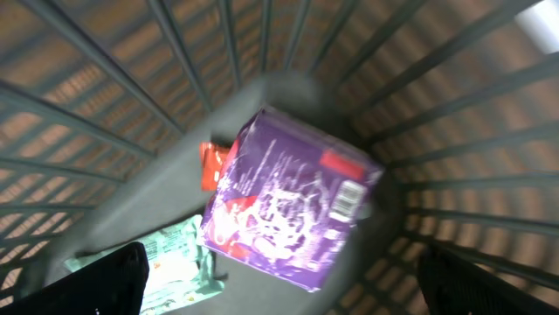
what's the forward distance to the purple packet from the fingertips along the gripper's axis
a: 0.24 meters
b: 0.13 meters
=> b: 0.13 meters
Is the purple packet sitting left or right of the fingertips?
a: left
b: right
=> b: right
